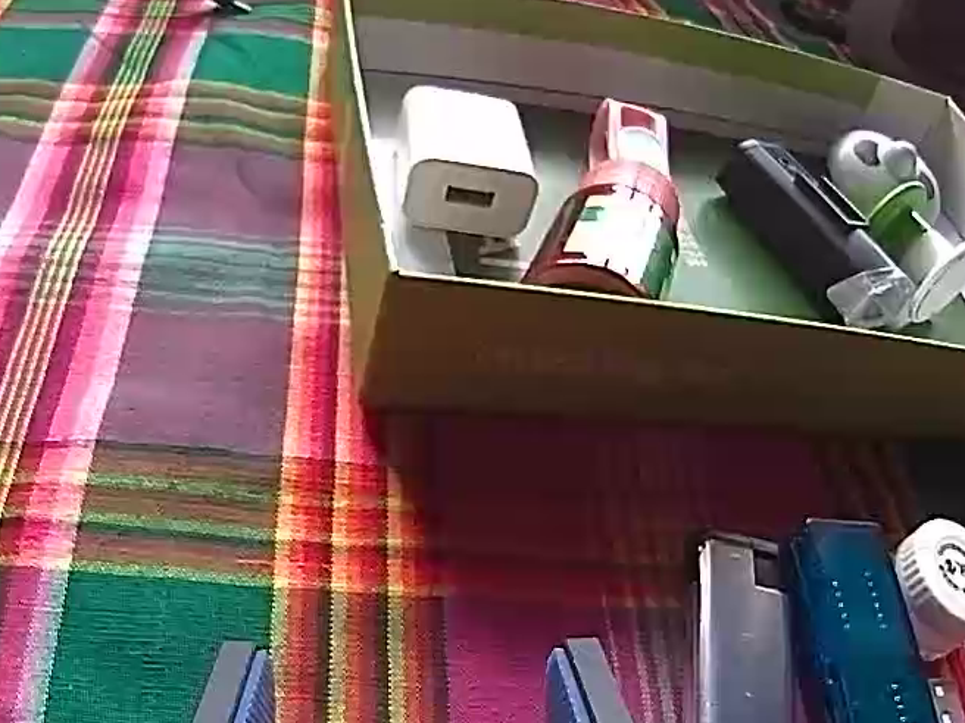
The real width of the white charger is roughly 3 cm.
